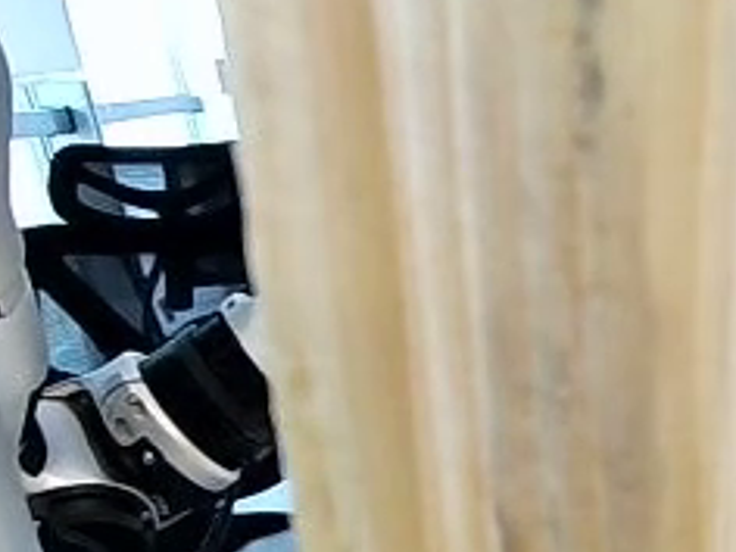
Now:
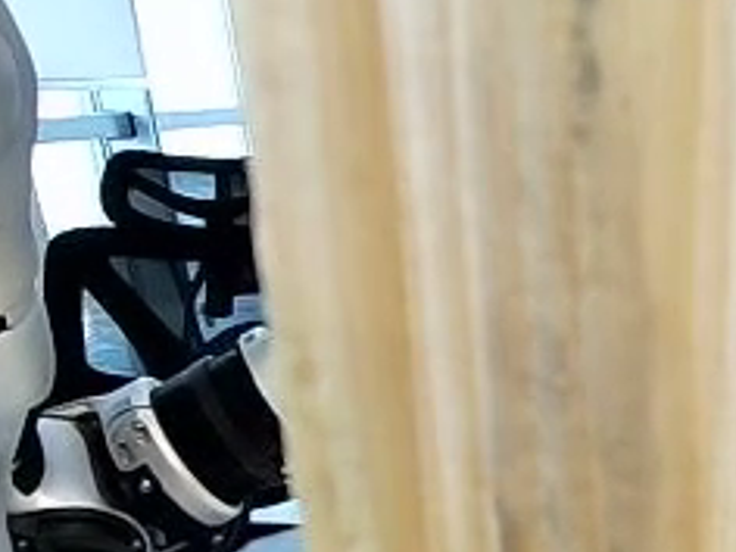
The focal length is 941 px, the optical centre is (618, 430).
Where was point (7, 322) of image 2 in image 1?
[1, 309]
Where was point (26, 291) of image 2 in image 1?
[15, 278]
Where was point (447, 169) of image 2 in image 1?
moved
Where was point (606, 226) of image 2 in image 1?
moved
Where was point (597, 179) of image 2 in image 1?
moved
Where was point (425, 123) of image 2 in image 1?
moved
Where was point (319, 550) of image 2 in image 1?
on the gripper
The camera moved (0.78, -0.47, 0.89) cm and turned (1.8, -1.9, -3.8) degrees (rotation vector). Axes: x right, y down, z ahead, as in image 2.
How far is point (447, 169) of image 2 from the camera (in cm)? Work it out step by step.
Match in image 1: it moved, so can't triangulate
Depth ~ 6.4 cm
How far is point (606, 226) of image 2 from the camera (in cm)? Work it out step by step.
Match in image 1: it moved, so can't triangulate
Depth ~ 6.4 cm
